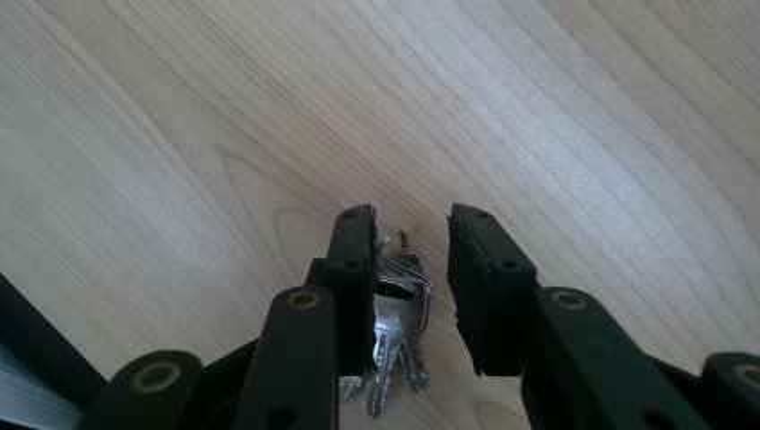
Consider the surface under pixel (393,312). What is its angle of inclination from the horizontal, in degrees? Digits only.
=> 7
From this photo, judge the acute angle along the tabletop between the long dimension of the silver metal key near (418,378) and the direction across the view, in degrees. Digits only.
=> 75
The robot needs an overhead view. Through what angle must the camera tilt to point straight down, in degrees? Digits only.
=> 8
